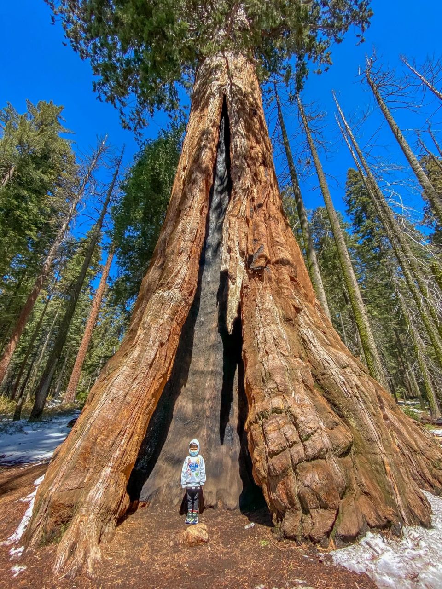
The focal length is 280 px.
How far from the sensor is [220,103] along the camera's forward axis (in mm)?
6555

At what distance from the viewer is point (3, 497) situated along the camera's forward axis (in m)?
4.24

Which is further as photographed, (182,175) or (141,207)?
(141,207)

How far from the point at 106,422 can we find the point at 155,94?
8776 millimetres

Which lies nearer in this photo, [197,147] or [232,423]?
[232,423]

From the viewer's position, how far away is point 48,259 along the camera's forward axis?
13.3m

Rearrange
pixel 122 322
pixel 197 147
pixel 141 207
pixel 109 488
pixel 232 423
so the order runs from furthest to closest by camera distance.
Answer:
1. pixel 122 322
2. pixel 141 207
3. pixel 197 147
4. pixel 232 423
5. pixel 109 488

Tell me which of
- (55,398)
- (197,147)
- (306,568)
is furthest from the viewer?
(55,398)

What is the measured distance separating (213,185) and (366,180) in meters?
8.08

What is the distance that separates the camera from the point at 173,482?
13.0 ft

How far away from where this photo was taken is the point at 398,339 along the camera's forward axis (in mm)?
21406

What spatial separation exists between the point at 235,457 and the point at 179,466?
835 millimetres

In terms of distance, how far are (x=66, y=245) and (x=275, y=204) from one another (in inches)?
502

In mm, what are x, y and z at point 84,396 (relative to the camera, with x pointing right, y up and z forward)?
(-9994, -7491, 20250)

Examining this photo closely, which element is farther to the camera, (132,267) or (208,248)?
(132,267)

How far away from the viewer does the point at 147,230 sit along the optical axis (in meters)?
11.3

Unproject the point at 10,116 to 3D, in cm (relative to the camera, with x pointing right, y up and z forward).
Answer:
(-1125, 952, 1475)

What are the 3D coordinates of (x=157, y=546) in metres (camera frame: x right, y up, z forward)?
(-0.67, -2.67, 2.92)

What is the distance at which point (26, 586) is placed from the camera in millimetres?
2268

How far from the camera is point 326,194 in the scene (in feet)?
33.0

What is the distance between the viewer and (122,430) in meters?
3.31

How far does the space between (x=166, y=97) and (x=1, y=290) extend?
55.2 ft

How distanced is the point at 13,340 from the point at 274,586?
13.6 meters
